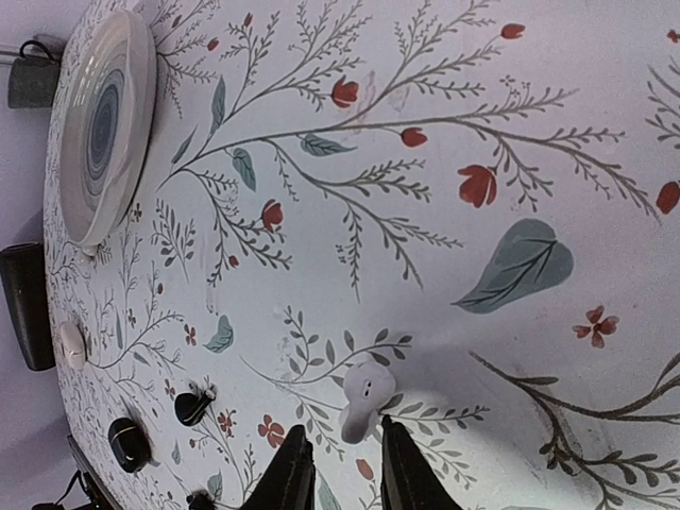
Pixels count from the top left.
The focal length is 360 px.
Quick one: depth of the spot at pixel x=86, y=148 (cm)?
That's 25.6cm.
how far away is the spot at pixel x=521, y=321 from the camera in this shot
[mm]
Looks like 87mm.
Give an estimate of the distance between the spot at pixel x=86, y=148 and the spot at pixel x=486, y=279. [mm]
325mm or so.
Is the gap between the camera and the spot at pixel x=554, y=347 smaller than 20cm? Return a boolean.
true
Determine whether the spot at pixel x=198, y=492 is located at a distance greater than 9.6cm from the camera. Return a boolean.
true
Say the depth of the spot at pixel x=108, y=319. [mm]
Roughly 256mm.
